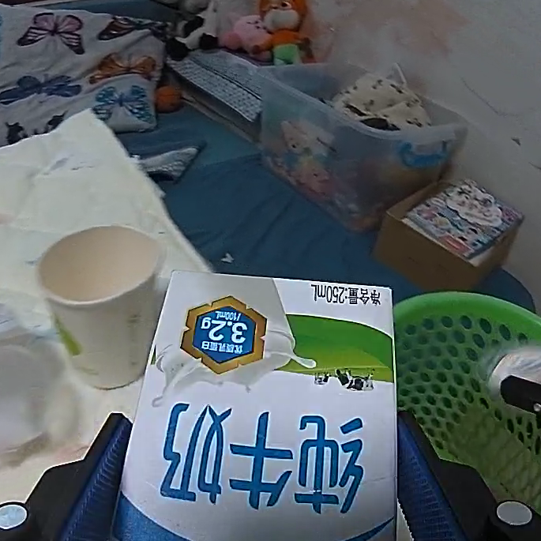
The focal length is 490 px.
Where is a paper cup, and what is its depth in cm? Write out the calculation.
Location: (98, 278)
Edges: (92, 385), (102, 225)
Size in the image = √((102 − 92)² + (385 − 225)²) = 160 px
Real size ≈ 9.8 cm
Depth = focal length × real size / size in the image = 490 × 9.8 / 160 = 30.0 cm
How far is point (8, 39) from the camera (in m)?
1.18
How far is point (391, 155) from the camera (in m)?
0.89
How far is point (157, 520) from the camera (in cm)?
9.6
